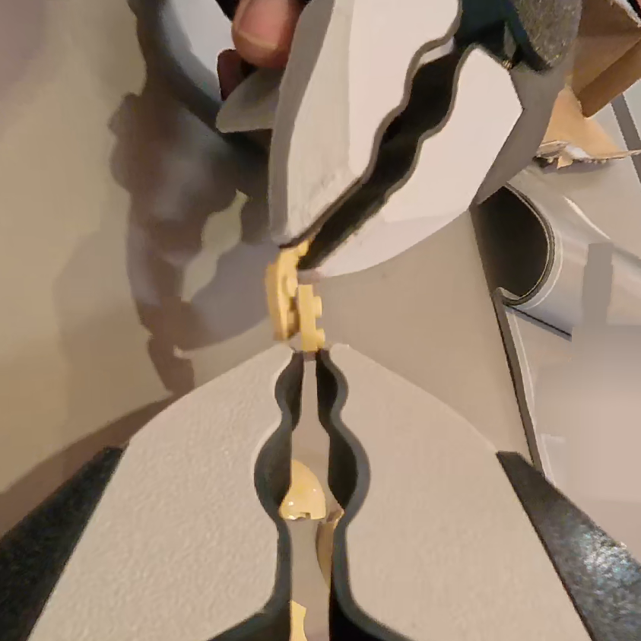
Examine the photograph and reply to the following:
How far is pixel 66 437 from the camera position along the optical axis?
151mm

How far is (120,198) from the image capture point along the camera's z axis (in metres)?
0.205

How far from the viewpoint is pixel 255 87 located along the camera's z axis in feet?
0.583

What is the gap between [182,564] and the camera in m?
0.073

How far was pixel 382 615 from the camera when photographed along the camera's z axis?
67mm

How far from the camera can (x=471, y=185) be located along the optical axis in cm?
17.4

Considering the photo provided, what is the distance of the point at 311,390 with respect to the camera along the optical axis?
197 millimetres

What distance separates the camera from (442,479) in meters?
0.089
